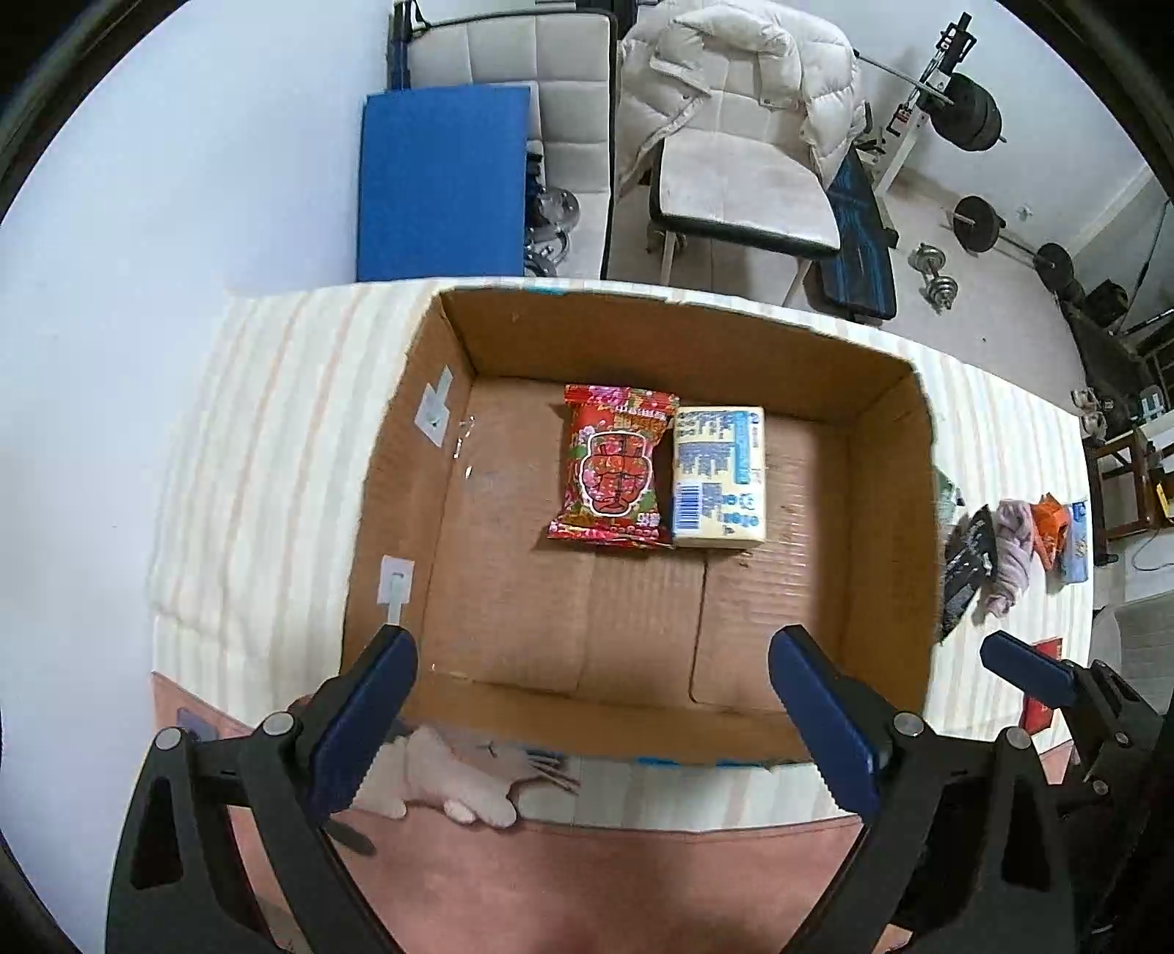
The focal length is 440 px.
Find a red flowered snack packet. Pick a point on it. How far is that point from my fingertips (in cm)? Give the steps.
Where the fingertips would meet: pixel (589, 606), depth ≈ 13.1 cm
Red flowered snack packet: pixel (615, 467), depth ≈ 30.7 cm
Forward = object depth - fingertip depth = 30.7 - 13.1 = 17.6 cm
Right of the fingertips ≈ 1.7 cm
Down from the fingertips ≈ -5.2 cm
Straight-line distance = √(forward² + right² + down²) = √(17.6² + 1.7² + (-5.2)²) = 18.4 cm
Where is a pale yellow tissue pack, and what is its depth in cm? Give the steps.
Position in the image: (720, 478)
Edges: (718, 548), (720, 406)
Span in pixels = √((720 - 718)² + (548 - 406)²) = 142 px
Actual span ≈ 9.7 cm
Depth = focal length · actual span / span in pixels = 440 · 9.7 / 142 = 30.1 cm
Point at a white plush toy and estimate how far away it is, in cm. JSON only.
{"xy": [448, 778], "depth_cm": 28.9}
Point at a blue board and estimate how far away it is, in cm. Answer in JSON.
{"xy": [441, 180], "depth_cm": 60.2}
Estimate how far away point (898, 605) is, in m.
0.242
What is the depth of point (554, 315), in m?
0.273
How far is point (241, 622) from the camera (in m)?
0.312
